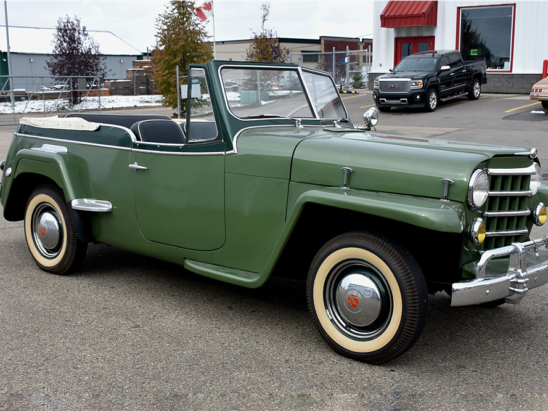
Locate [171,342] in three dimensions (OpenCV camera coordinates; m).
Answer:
(-0.63, 0.84, 3.47)

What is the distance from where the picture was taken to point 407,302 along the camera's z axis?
117 inches

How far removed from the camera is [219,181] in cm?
372

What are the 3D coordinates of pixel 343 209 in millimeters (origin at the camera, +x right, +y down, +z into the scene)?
(402, 21, 3296)

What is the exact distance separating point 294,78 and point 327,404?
8.26 feet

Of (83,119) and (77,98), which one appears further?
(77,98)

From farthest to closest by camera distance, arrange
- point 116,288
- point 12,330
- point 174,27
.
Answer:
point 174,27, point 116,288, point 12,330

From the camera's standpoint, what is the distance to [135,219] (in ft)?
13.9

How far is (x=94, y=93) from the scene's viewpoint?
1011 inches

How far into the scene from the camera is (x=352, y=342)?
10.5ft

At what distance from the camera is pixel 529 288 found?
10.1ft

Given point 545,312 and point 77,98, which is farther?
point 77,98

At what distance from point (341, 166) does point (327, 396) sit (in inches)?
49.6

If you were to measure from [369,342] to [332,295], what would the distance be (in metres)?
0.34

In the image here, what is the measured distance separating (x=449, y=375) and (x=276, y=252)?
119 centimetres

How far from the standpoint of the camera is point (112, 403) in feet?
9.19

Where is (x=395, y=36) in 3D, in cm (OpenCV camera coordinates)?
(505, -703, 2356)

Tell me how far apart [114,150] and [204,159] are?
949 mm

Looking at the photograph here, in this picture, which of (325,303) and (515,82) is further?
(515,82)

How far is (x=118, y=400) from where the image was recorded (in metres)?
2.82

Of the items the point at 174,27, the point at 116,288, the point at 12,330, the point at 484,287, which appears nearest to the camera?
the point at 484,287

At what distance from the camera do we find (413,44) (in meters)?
23.4

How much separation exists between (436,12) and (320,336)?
2140 cm
